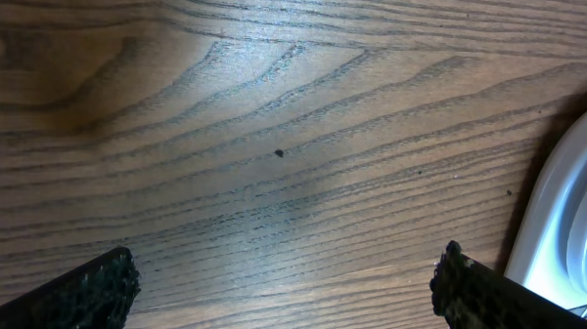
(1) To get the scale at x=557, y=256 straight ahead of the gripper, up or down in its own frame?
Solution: Down.
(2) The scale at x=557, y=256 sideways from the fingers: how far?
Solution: 16.9 centimeters right.
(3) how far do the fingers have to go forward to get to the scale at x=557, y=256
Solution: 8.1 centimeters.
